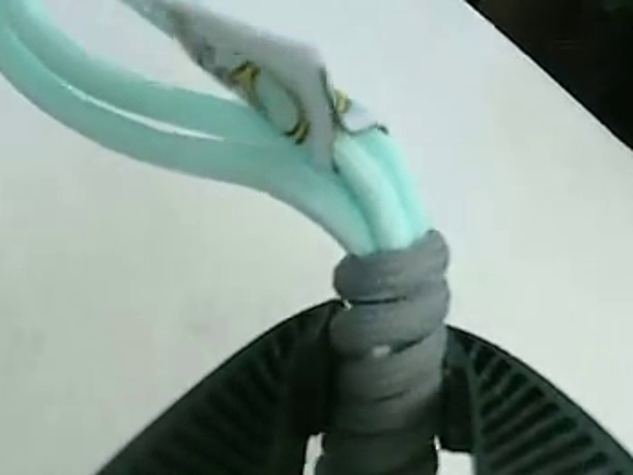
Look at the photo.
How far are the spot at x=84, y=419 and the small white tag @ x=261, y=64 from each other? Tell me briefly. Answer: About 27.9 cm apart.
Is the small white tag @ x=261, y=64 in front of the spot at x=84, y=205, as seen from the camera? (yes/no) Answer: yes
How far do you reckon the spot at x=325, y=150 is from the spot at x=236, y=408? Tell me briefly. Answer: Roughly 3.6 cm in a straight line.
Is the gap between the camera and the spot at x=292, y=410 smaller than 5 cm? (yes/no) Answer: no
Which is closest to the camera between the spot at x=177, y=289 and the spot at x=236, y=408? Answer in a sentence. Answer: The spot at x=236, y=408 is closer.
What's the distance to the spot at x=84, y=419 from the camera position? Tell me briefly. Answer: Somewhere near 36.3 cm.
